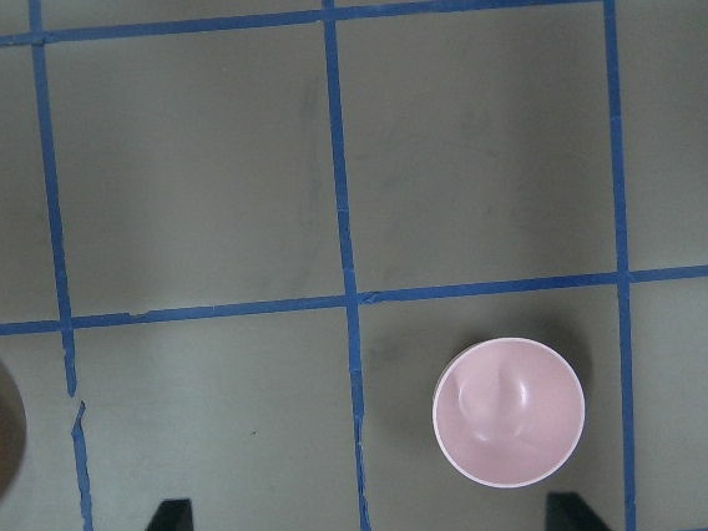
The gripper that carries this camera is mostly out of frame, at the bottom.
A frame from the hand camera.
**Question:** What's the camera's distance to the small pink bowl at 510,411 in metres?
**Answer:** Its depth is about 0.504 m.

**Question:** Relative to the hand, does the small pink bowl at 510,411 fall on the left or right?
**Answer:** I'd say right.

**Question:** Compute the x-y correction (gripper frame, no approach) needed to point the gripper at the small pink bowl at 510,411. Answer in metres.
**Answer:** It's 0.148 m to the right and 0.074 m down in the gripper's frame.

